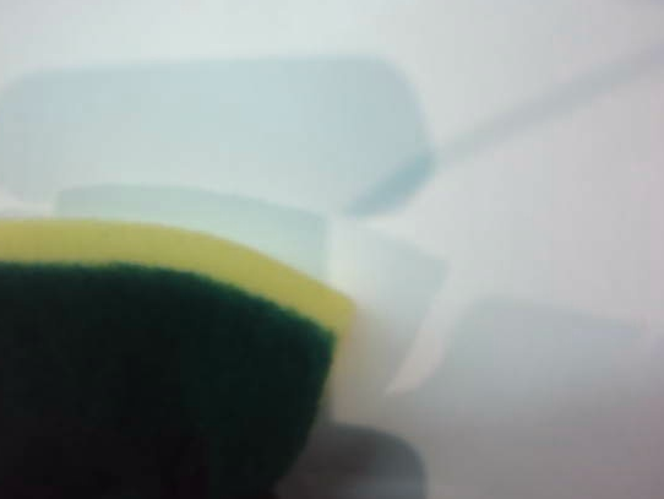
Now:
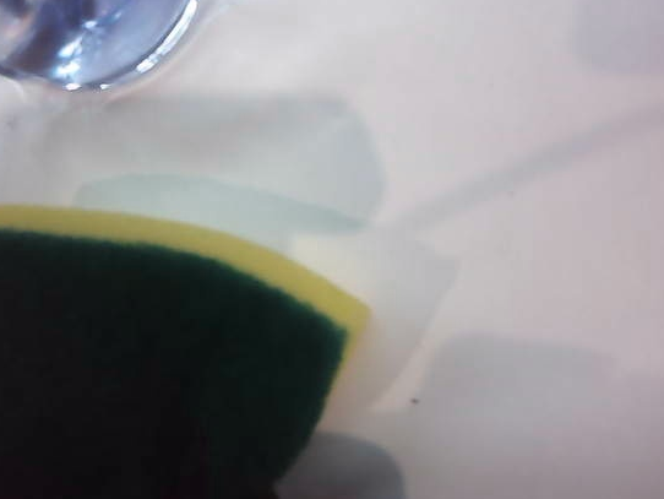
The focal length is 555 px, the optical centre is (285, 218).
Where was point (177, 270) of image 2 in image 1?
moved
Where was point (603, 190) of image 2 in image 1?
out of view
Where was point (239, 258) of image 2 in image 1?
moved
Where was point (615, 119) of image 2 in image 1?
out of view
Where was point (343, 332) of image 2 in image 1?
moved
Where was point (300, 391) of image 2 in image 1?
moved
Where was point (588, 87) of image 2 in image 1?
out of view
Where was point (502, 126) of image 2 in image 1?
out of view
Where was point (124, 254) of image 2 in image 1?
moved
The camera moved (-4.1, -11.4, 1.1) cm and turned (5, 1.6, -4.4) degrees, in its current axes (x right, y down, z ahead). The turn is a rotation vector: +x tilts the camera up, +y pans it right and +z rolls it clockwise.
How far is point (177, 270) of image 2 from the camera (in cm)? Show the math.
Same point in image 1: it moved, so can't triangulate
Estimated depth ≈ 9.6 cm
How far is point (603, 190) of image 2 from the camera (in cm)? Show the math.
Same point in image 1: out of view, so can't triangulate
Estimated depth ≈ 8.1 cm
